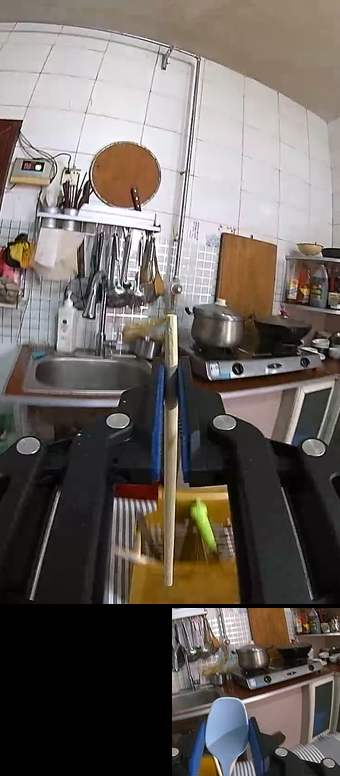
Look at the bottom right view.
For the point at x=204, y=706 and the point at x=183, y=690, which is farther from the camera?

The point at x=183, y=690.

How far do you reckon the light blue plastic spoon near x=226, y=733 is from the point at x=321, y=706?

135.4 centimetres.

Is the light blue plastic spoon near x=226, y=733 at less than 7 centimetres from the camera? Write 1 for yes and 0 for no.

0

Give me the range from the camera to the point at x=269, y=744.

8.8 centimetres.

